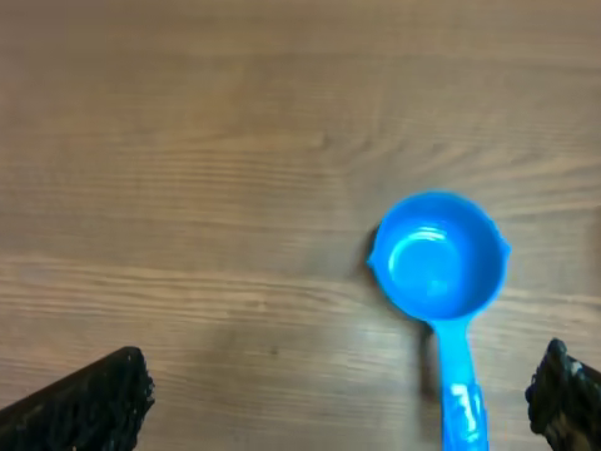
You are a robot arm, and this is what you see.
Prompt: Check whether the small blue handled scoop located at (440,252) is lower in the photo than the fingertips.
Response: no

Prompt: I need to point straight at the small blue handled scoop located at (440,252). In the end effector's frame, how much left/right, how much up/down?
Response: right by 70 millimeters / down by 81 millimeters

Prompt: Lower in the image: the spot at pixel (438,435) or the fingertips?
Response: the spot at pixel (438,435)

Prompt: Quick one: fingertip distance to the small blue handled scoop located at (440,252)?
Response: roughly 225 millimeters

